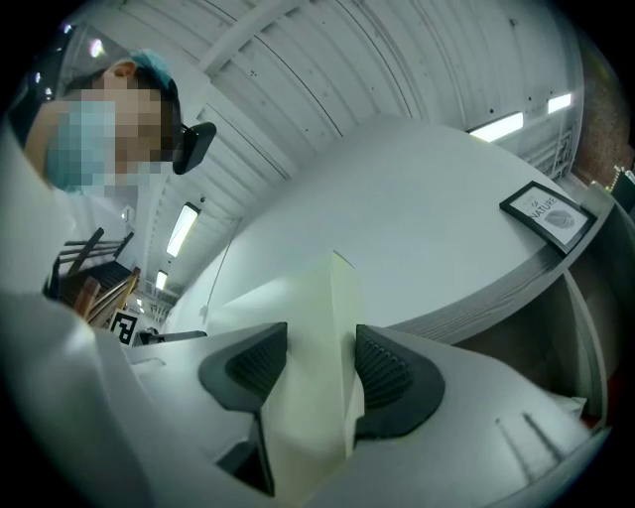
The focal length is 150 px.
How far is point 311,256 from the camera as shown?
22.58 inches

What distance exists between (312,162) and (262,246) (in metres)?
0.921

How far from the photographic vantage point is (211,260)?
5.915ft

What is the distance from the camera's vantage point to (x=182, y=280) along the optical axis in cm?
291.2

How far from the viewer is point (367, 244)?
0.437 meters

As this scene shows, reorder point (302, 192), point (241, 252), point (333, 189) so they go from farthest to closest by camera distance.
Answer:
point (241, 252)
point (302, 192)
point (333, 189)

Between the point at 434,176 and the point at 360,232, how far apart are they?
0.321 metres

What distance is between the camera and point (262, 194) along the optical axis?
5.414 ft

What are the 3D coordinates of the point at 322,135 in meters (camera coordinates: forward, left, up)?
(1.225, -0.020, 1.109)

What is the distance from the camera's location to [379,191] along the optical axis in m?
0.524

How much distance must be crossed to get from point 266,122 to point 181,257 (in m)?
2.904

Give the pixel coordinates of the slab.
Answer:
(312, 397)

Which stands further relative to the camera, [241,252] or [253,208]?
[253,208]

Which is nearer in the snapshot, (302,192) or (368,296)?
(368,296)

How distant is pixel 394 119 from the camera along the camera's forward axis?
2.657ft

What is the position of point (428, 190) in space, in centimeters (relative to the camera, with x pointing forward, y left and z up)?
(39.0, -33.3, 18.8)

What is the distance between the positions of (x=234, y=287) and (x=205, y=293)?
0.729 m

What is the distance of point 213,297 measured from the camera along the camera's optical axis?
1.068m
